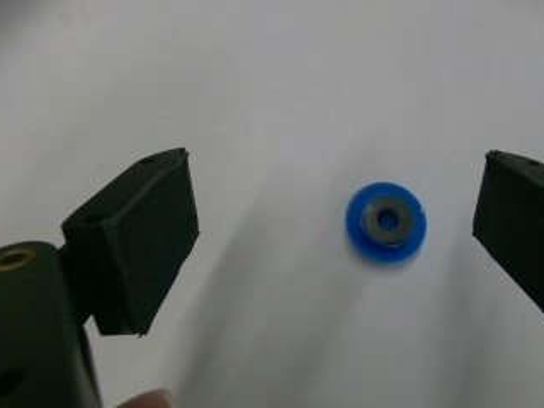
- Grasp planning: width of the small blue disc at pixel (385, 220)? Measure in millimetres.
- Maybe 29 millimetres.
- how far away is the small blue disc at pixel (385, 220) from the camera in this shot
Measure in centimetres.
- 13.2 centimetres.
